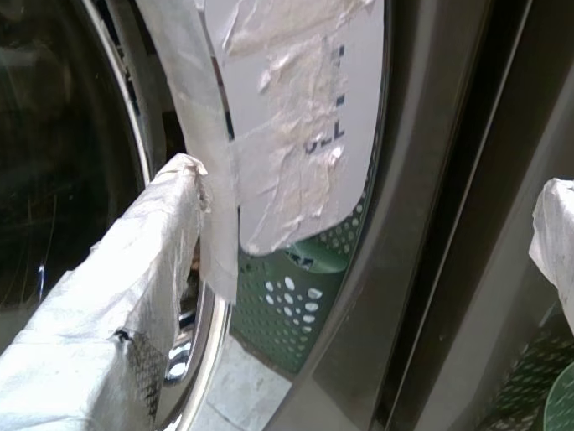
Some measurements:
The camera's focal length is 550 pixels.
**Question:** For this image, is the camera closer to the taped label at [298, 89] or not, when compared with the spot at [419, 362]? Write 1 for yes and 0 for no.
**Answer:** 1

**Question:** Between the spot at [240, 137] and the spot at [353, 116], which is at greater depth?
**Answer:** The spot at [353, 116].

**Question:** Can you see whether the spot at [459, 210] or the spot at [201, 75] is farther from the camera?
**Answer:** The spot at [459, 210].

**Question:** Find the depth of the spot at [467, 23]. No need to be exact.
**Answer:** 17 cm.

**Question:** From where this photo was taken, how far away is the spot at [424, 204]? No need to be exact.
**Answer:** 23 cm.

